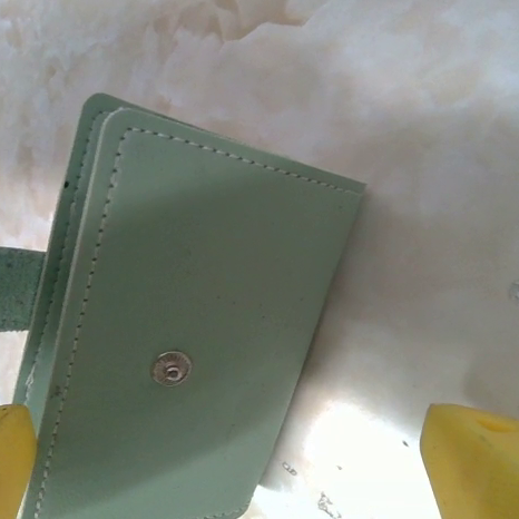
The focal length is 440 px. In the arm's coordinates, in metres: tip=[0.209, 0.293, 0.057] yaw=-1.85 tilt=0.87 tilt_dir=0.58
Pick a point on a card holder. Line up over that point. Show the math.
Card holder: at (205, 291)
Spot straight below the gripper: (335, 390)
Offset right in the picture ≈ -0.005 m
Offset up in the picture ≈ 0.029 m
Picture right, in the arm's axes = (cos(yaw), sin(yaw)) = (cos(-1.85), sin(-1.85)) = (-0.276, -0.961)
Picture up, in the arm's axes = (-sin(yaw), cos(yaw)) = (0.961, -0.276)
Move = offset right * picture right + offset up * picture up = -0.005 * (-0.276, -0.961) + 0.029 * (0.961, -0.276) = (0.029, -0.003) m
Goal = tip + move = (0.209, 0.293) + (0.029, -0.003) = (0.238, 0.290) m
Distance to move = sqrt(0.029^2 + (-0.003)^2) = 0.029 m
Lined up already (within 0.02 m)? 0.029 >= 0.02, so no
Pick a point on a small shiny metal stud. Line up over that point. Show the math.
Small shiny metal stud: at (172, 369)
Spot straight below the gripper: (335, 390)
Offset right in the picture ≈ -0.013 m
Offset up in the picture ≈ 0.011 m
Picture right, in the arm's axes = (cos(yaw), sin(yaw)) = (cos(-1.85), sin(-1.85)) = (-0.276, -0.961)
Picture up, in the arm's axes = (-sin(yaw), cos(yaw)) = (0.961, -0.276)
Move = offset right * picture right + offset up * picture up = -0.013 * (-0.276, -0.961) + 0.011 * (0.961, -0.276) = (0.014, 0.009) m
Goal = tip + move = (0.209, 0.293) + (0.014, 0.009) = (0.223, 0.302) m
Distance to move = sqrt(0.014^2 + 0.009^2) = 0.017 m
Lined up already (within 0.02 m)? 0.017 < 0.02, so yes
